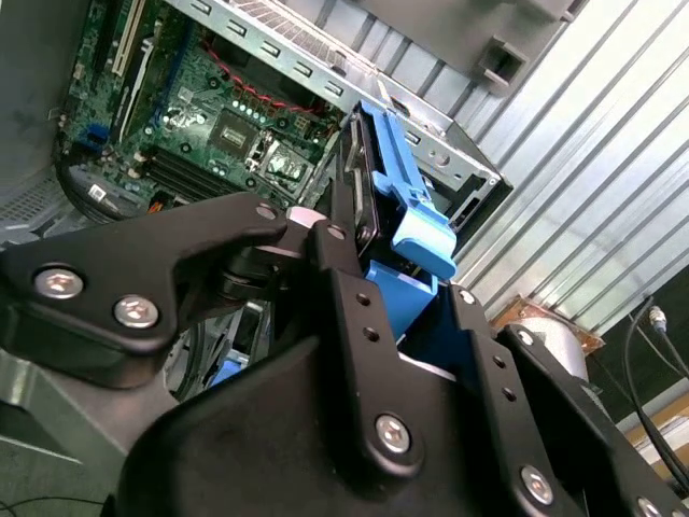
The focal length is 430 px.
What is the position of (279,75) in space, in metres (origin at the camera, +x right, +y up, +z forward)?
(-0.041, 0.115, 0.272)

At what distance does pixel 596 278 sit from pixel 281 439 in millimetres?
592

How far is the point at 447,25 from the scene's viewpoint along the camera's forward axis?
392 millimetres

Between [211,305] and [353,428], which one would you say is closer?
[353,428]

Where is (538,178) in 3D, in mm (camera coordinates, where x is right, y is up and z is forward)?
(220, 87, 476)

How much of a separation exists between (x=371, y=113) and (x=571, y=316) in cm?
49.0

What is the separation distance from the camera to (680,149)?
0.458 m

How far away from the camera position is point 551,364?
11.3cm

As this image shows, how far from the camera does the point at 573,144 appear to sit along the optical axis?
17.95 inches

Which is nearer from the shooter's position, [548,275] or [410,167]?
[410,167]

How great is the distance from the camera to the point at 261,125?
16.91 inches

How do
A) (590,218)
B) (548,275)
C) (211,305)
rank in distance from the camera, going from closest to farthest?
(211,305)
(590,218)
(548,275)

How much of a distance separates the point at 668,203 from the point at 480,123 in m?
0.252

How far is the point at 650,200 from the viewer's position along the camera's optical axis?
0.490 m

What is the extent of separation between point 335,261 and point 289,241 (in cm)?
1.5

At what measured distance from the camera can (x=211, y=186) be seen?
46.4cm

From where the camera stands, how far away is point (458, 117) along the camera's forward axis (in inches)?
17.40

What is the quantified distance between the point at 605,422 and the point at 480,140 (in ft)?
1.320

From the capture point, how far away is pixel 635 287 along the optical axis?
554 mm

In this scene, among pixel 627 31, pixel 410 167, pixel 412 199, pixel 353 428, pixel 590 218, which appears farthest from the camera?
pixel 590 218

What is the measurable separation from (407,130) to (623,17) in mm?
286

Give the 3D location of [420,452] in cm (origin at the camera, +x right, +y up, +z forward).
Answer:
(1.2, -3.0, 6.4)

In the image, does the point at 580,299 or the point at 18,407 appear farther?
the point at 580,299
